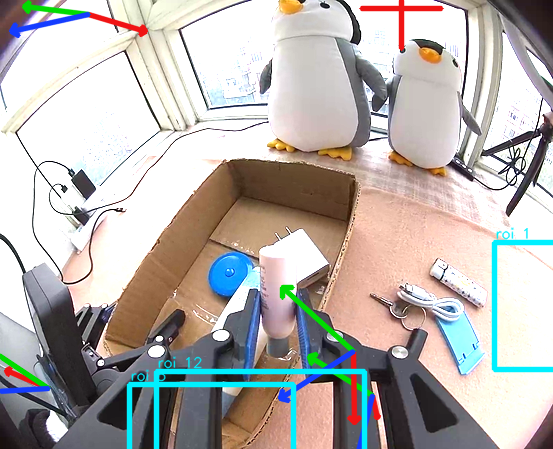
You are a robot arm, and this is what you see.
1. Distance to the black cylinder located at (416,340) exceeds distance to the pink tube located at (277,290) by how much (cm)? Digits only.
3.5
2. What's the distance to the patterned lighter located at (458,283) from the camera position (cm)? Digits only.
15.9
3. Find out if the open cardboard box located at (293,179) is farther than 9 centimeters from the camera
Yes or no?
Yes.
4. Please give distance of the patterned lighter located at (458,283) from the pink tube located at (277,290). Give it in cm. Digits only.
19.5
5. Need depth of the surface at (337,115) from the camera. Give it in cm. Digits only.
26.6
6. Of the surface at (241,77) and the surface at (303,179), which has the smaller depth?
surface at (303,179)
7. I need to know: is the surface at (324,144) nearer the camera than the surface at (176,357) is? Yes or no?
No.
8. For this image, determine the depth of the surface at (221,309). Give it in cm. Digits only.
20.2
